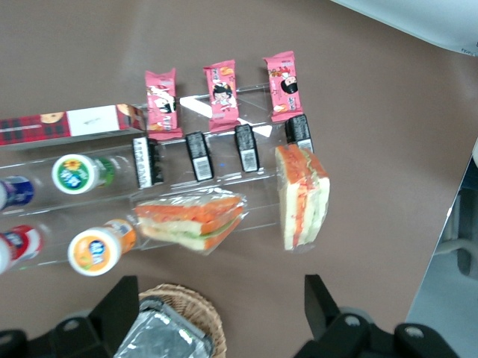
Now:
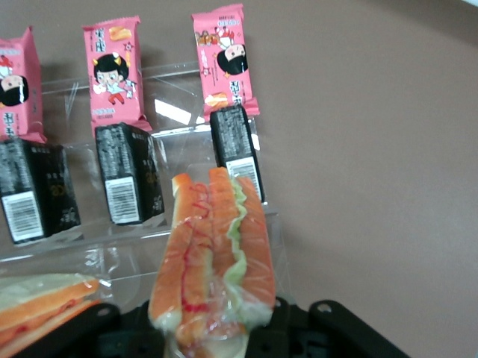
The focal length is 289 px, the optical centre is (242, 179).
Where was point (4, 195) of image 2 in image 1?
[194, 158]
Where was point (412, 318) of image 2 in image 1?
[392, 238]
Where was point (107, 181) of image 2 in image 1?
[241, 151]
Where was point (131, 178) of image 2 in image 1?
[253, 149]
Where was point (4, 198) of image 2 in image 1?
[194, 160]
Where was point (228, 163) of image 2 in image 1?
[298, 142]
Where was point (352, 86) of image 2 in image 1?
[355, 96]
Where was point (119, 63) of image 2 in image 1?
[226, 88]
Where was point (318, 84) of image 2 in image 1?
[335, 95]
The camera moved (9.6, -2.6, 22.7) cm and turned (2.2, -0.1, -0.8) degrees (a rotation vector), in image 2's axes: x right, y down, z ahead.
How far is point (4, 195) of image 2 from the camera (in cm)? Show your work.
Match in image 1: (194, 158)
Lens distortion: small
Corrected for the turn = (194, 158) rotated by (-2.2, 0.1, 0.8) degrees = (195, 168)
Shift in x = 195 - 4 = 191 px
Pixels from centre = 195 - 242 = -47 px
Depth = (focal length * move right - pixels from centre * move ahead) / shift = (289 * 9.6 - (-47) * 22.7) / 191 = (2774.4 - (-1066.9)) / 191 = 3841.3 / 191 = 20.1 cm
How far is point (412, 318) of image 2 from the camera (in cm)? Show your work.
Match in image 1: (392, 238)
Lens distortion: small
Corrected for the turn = (392, 238) rotated by (-2.2, 0.1, 0.8) degrees = (393, 252)
Shift in y = 252 - 318 = -66 px
Pixels from centre = 252 - 179 = 73 px
Depth = (focal length * move down - pixels from centre * move ahead) / shift = (289 * (-2.6) - 73 * 22.7) / (-66) = (-751.4 - 1657.1) / (-66) = -2408.5 / (-66) = 36.5 cm
